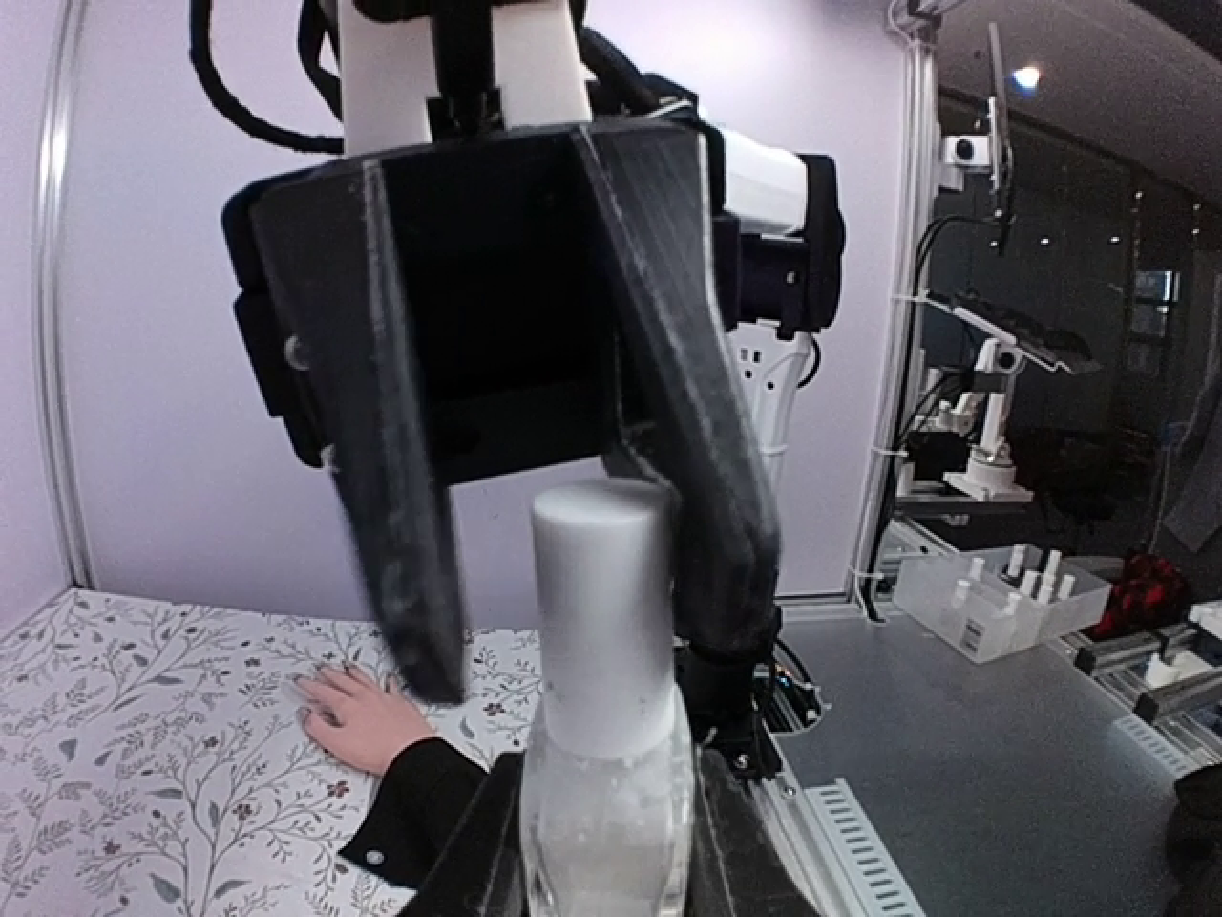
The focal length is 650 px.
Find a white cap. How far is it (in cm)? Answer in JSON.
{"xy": [600, 530], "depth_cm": 6.7}
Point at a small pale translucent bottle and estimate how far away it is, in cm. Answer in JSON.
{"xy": [608, 782], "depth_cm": 7.0}
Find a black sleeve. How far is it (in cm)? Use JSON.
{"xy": [430, 784], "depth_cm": 38.2}
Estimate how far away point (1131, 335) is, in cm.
337.8
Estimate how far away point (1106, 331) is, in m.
3.383
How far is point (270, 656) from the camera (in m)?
0.567
